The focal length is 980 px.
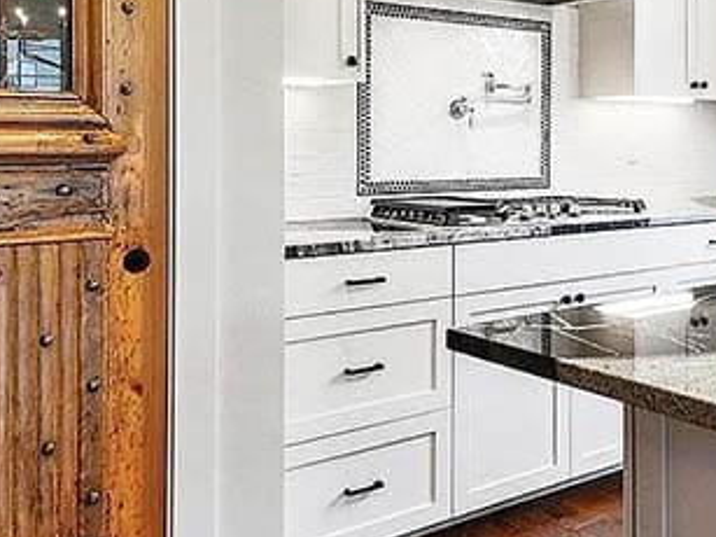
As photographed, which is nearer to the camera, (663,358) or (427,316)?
(663,358)

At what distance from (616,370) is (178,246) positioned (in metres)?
1.37

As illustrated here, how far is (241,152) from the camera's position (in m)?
2.37

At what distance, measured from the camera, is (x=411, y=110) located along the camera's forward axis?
3.61 metres

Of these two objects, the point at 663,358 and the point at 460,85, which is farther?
the point at 460,85

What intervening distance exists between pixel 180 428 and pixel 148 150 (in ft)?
2.05

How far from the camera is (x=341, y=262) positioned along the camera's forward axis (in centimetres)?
279

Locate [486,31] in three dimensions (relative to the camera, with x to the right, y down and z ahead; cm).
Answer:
(51, -93, 376)

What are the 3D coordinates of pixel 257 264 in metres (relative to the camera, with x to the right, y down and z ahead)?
(-0.22, -0.02, 2.43)

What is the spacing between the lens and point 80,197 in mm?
2224

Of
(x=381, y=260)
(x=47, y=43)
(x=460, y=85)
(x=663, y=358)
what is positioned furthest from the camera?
(x=460, y=85)

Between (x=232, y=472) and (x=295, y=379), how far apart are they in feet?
1.27

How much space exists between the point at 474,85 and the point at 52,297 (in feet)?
6.65

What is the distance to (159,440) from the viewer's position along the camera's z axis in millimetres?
2359

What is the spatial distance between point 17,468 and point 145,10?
3.23 ft

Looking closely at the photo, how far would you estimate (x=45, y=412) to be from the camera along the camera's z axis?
2.24m

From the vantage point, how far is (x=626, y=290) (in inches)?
135

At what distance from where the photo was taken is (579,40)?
4.03 metres

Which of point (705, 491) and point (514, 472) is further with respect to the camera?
point (514, 472)

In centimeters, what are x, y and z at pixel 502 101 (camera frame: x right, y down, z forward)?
(58, -67, 384)

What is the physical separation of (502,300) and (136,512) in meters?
1.26

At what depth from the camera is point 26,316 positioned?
2201 mm

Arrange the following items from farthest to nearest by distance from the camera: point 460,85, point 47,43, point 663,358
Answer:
point 460,85, point 47,43, point 663,358
